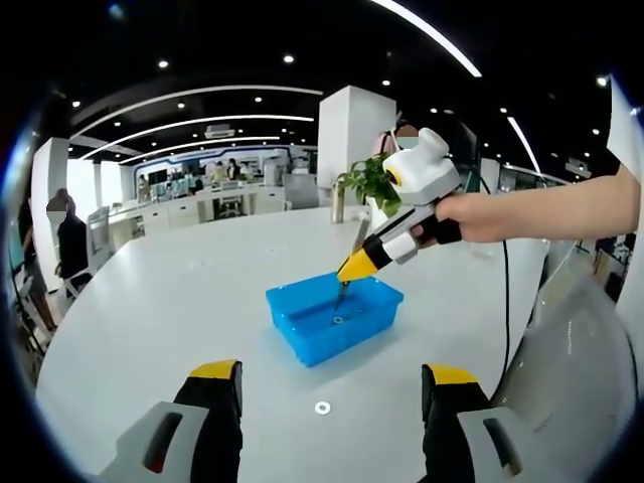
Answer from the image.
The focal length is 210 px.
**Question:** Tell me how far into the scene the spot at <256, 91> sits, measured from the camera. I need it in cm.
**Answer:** 264.2 centimetres

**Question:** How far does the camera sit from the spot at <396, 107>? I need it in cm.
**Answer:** 288.7 centimetres

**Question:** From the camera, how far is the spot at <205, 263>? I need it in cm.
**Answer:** 49.9 centimetres

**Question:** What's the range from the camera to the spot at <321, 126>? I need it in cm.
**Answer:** 308.7 centimetres

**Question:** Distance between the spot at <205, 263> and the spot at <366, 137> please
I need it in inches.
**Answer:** 120.3 inches

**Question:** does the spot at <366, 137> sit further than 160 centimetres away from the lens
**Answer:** Yes

